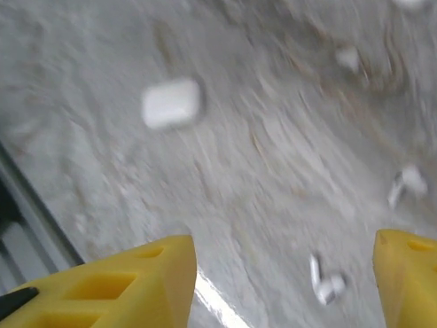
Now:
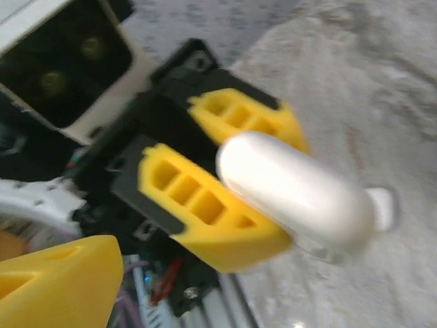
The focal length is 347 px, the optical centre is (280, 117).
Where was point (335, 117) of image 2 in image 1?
[142, 13]
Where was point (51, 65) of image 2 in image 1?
out of view
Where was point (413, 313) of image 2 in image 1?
[220, 191]
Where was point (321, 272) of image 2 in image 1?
[133, 175]
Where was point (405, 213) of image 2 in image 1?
[213, 100]
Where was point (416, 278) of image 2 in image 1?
[222, 159]
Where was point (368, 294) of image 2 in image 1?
[179, 185]
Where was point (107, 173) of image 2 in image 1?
out of view
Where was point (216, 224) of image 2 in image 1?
out of view
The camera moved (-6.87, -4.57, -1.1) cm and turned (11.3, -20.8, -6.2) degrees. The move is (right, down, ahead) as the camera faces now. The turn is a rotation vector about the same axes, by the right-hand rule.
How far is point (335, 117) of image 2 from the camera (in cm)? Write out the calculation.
Same point in image 1: (142, 13)
Lens distortion: small
With the camera's turn undone = (142, 13) rotated by (-11.3, 20.8, 6.2) degrees = (284, 83)
Parallax in x = 284 − 335 = -51 px
Pixels from centre = 284 − 280 = 4 px
Depth = (focal length × move right − pixels from centre × move ahead) ÷ parallax = (347 × (-6.87) − 4 × (-1.1)) ÷ (-51) = (-2383.89 − (-4.4)) ÷ (-51) = -2379.49 ÷ (-51) = 46.7 cm
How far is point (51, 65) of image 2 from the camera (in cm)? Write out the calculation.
Same point in image 1: out of view, so can't triangulate
Estimated depth ≈ 11.2 cm
